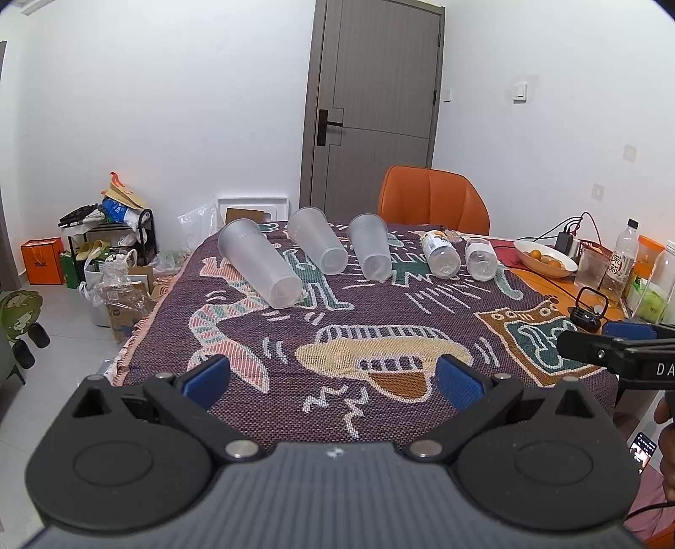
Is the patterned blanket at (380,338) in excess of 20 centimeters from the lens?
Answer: Yes
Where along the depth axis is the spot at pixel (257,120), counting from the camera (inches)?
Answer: The depth is 64.6 inches.
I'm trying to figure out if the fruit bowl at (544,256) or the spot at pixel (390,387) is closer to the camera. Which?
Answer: That's the spot at pixel (390,387).
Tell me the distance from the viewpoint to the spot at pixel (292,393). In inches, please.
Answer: Roughly 11.6 inches from the viewpoint.
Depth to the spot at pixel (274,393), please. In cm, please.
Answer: It's about 29.3 centimeters away.
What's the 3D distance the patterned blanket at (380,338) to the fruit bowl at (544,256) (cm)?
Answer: I'd say 60.8 centimeters.
